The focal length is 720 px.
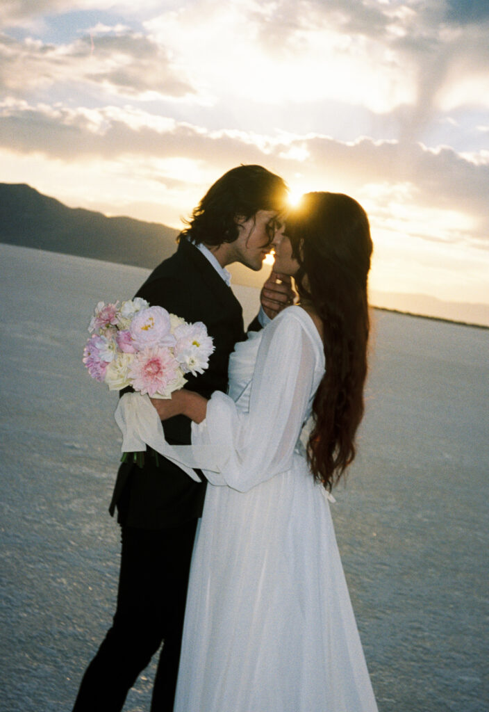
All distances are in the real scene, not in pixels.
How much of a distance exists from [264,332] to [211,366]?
29cm

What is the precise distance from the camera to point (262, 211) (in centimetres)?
298

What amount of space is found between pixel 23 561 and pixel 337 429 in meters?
2.36

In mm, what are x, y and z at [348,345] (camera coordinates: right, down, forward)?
(348, -34, 2400)

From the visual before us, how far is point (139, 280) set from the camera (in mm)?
54500

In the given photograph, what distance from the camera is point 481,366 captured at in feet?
99.8

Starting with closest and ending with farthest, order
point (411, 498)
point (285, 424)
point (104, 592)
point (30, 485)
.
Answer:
point (285, 424) < point (104, 592) < point (30, 485) < point (411, 498)

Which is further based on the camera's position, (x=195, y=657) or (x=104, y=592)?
(x=104, y=592)

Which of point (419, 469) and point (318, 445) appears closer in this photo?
point (318, 445)

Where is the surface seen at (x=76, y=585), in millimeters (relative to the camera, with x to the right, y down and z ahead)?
(-910, 1241, 3887)

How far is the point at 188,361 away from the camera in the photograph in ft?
7.41

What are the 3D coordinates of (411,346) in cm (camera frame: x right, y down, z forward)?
(819, -46, 3516)

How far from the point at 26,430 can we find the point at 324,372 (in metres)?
4.90

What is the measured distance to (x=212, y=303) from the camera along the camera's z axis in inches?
103

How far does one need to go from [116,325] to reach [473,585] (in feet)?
11.7

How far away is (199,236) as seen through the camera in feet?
9.50

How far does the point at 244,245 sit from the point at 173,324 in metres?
0.75

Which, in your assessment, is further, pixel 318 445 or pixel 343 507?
pixel 343 507

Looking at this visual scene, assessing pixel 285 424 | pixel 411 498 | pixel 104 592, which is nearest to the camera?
pixel 285 424

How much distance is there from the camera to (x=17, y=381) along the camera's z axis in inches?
348

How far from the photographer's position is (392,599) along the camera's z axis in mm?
4383

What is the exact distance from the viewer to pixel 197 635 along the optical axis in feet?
8.06

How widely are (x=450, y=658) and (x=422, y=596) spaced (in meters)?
0.71
